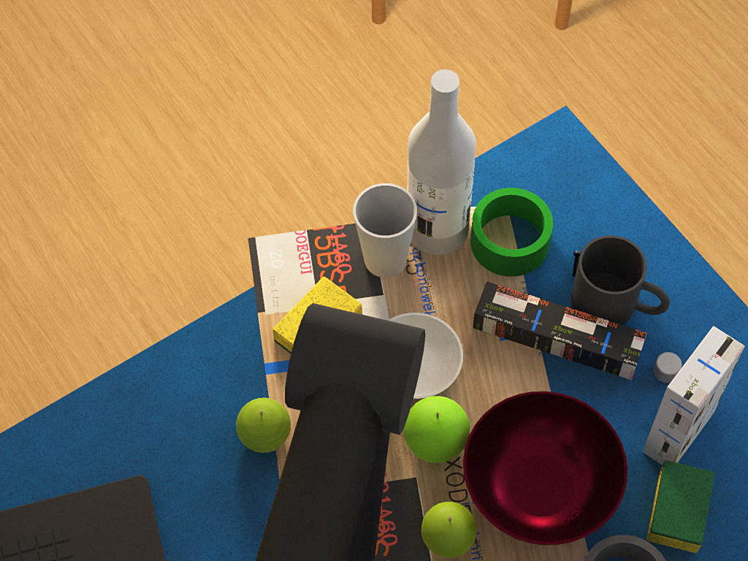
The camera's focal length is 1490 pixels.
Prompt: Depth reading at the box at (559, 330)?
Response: 1.71 m

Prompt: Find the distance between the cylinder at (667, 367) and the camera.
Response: 1.71 m

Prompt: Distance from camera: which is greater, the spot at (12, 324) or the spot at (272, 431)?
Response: the spot at (12, 324)

